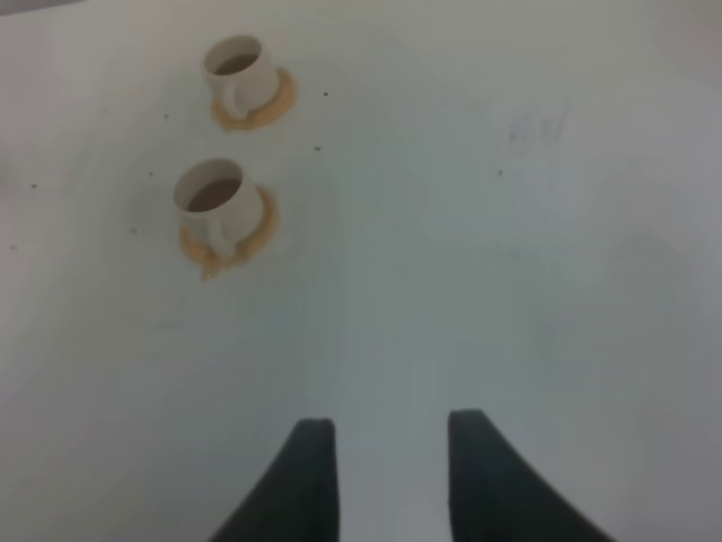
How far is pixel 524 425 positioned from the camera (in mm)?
304

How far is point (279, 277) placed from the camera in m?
0.389

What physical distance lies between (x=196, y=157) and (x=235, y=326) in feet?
0.501

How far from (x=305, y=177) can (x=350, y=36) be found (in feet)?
0.482

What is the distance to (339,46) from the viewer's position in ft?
1.684

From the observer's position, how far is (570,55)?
1.467 feet

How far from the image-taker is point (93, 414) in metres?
0.361

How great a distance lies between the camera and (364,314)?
360 mm

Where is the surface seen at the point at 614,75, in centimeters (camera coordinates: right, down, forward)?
(15.9, -12.4, 42.7)

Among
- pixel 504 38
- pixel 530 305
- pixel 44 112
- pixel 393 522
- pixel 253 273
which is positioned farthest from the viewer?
pixel 44 112

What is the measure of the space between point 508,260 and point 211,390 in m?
0.170

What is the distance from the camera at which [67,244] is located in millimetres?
448

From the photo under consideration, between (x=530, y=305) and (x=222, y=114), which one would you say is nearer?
(x=530, y=305)

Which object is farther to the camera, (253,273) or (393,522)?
(253,273)

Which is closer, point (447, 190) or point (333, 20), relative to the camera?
point (447, 190)

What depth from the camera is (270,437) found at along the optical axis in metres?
0.329

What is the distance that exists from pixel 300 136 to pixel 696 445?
0.986 ft

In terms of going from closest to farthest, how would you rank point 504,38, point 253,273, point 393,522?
point 393,522
point 253,273
point 504,38

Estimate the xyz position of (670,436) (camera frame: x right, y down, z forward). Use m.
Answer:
(0.131, 0.067, 0.287)

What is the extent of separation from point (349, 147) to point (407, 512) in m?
0.239

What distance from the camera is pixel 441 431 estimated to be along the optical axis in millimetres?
311

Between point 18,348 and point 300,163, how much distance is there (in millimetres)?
203

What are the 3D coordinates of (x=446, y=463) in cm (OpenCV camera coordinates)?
(3.9, 8.3, 30.2)
